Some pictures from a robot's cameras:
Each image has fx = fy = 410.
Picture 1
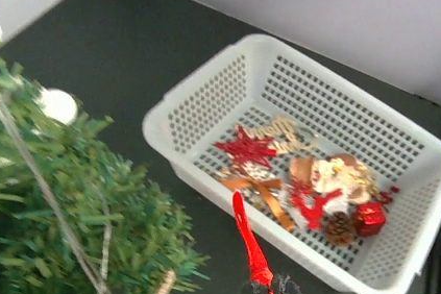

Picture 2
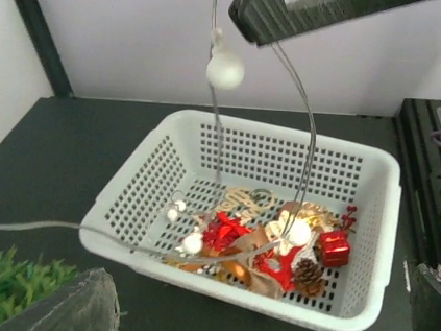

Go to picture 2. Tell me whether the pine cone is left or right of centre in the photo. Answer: right
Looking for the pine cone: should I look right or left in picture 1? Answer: right
